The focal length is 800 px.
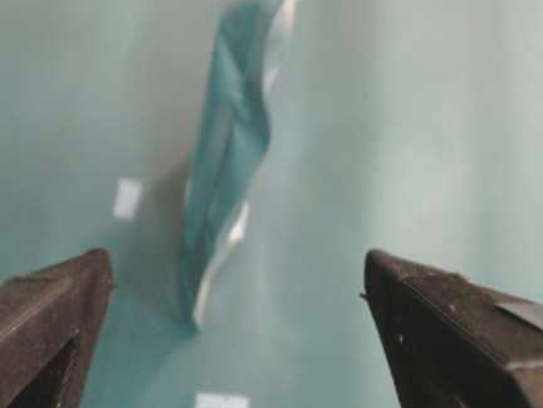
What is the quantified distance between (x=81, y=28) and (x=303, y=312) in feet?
0.44

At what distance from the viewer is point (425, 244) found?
25.7 cm

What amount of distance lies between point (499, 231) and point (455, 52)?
8.6 centimetres

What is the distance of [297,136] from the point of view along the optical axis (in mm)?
277

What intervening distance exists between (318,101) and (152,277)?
9.5cm

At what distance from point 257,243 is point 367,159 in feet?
0.18

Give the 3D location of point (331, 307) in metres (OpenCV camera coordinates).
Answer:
(0.018, 0.031, 0.239)

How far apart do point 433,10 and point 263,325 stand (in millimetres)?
165

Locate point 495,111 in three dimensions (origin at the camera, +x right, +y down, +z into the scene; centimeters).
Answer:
(8.4, -3.4, 29.9)

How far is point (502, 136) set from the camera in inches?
11.48

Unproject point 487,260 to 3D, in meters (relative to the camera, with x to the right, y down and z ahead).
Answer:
(0.069, 0.018, 0.257)

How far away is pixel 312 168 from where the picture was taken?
0.27 m

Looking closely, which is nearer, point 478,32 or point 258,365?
point 258,365

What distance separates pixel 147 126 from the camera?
10.53 inches

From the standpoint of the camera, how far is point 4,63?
0.27 meters

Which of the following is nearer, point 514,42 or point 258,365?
point 258,365

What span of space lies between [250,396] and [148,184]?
3.00 inches

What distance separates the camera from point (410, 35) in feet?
1.04

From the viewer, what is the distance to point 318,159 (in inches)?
10.69

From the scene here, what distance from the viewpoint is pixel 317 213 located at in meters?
0.26
